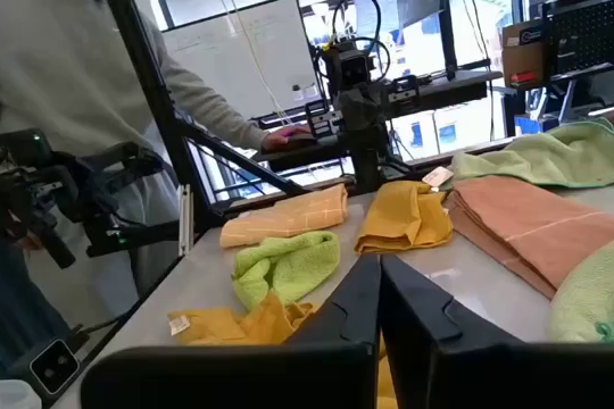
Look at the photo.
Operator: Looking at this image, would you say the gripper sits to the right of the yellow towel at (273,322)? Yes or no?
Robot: Yes
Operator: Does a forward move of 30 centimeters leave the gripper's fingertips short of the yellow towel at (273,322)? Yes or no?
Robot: No
